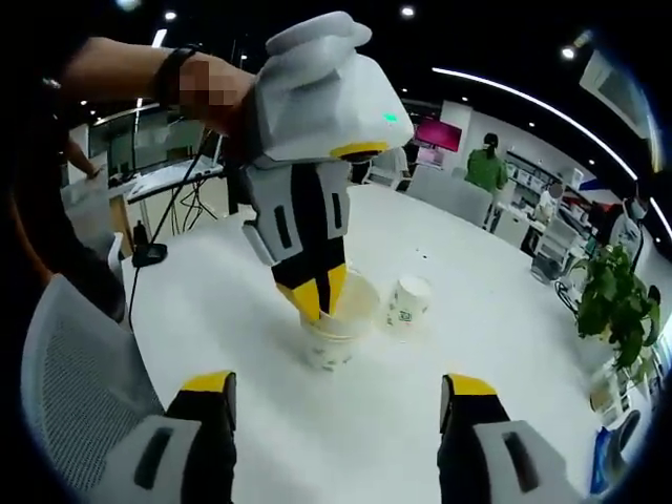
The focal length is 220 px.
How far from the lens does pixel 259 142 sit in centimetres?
8.8

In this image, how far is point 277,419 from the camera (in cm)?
19.4

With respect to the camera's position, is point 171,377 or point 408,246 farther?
point 408,246

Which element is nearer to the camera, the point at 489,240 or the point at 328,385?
the point at 328,385

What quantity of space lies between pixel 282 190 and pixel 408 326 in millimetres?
255

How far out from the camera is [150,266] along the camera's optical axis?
0.357m

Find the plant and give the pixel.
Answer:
[614, 299]

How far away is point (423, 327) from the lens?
342 mm

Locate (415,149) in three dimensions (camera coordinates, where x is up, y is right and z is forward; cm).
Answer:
(170.9, 111.7, 265.9)

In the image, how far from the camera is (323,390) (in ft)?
0.771

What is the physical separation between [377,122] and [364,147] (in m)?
0.013

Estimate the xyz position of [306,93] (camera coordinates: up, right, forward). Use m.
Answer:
(0.078, -0.013, 0.074)

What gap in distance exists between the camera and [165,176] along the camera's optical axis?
0.437 metres

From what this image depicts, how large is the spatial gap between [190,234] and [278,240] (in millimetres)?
496

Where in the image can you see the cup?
(336, 331)

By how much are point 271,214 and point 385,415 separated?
9.52 inches

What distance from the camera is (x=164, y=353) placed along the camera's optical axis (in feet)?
0.722

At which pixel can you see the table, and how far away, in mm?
(494, 324), 362 mm

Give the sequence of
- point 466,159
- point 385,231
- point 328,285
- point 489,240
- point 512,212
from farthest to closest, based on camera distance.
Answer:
point 466,159 → point 512,212 → point 489,240 → point 385,231 → point 328,285

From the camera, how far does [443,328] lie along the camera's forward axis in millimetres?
343
